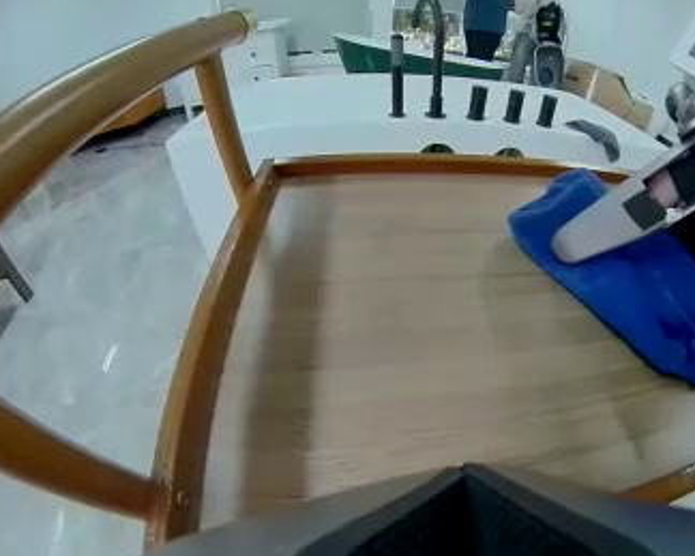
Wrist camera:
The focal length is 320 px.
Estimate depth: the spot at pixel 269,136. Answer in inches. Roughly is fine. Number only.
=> 32
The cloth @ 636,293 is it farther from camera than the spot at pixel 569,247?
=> no
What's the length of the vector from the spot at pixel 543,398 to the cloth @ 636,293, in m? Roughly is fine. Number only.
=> 0.08
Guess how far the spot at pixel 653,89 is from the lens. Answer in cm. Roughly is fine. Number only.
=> 248
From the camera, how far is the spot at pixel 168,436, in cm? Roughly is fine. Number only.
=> 14
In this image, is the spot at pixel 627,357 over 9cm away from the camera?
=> yes
